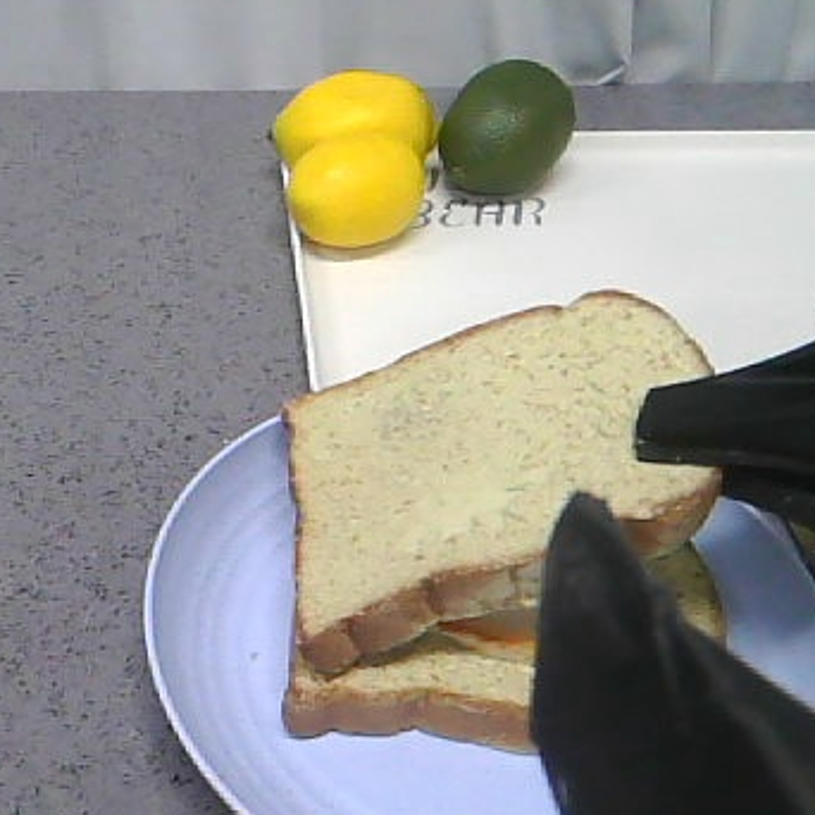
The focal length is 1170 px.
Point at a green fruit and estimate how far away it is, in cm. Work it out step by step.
Position in the image: (506, 129)
Endpoints: (466, 189), (547, 68)
Span in the image = sqrt((547 - 466)**2 + (189 - 68)**2) = 146 px
True span ~ 7.7 cm
Depth = focal length * true span / span in the image = 1170 * 7.7 / 146 = 61.7 cm
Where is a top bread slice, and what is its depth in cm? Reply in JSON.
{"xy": [437, 463], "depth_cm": 39.1}
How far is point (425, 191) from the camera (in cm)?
65.4
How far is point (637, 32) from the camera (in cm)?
75.6
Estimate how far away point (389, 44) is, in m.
0.756
